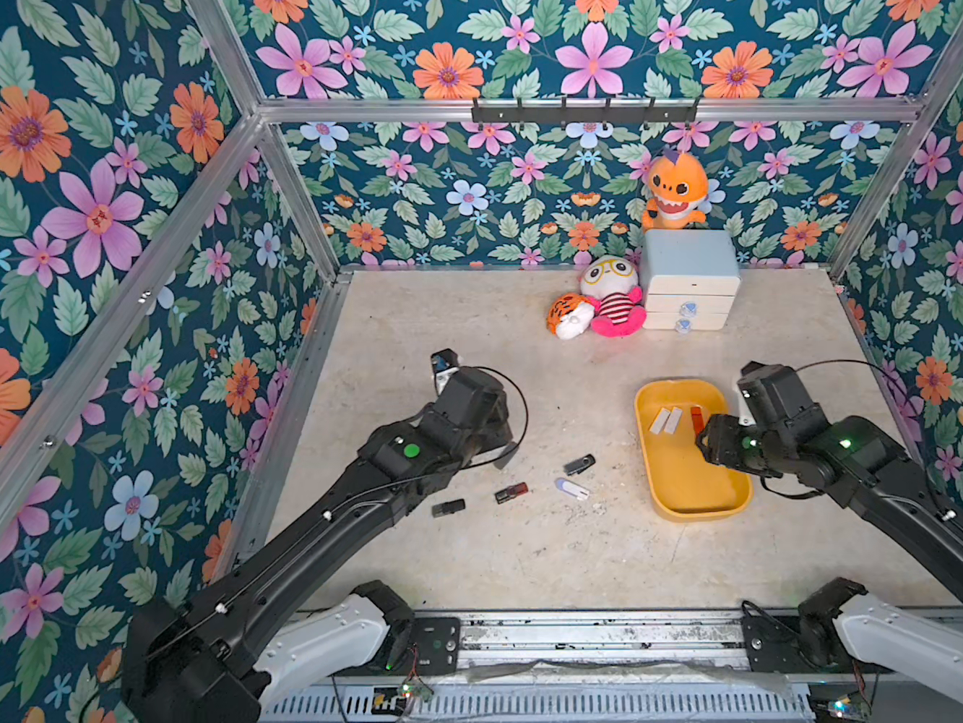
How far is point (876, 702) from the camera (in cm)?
70.1
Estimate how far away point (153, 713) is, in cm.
41.3
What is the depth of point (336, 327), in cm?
113.4
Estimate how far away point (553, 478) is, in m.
0.913
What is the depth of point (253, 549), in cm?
86.2
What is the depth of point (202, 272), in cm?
85.3
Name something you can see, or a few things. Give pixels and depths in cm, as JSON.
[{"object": "black silver usb flash drive", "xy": [579, 464], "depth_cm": 92.3}, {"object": "dark red usb flash drive", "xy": [508, 493], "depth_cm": 89.1}, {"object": "white blue usb flash drive", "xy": [567, 486], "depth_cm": 89.7}, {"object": "black hook rail", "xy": [563, 114], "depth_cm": 93.3}, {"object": "small orange tiger plush", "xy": [568, 315], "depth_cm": 106.3}, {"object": "pink striped owl plush", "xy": [610, 283], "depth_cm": 110.5}]
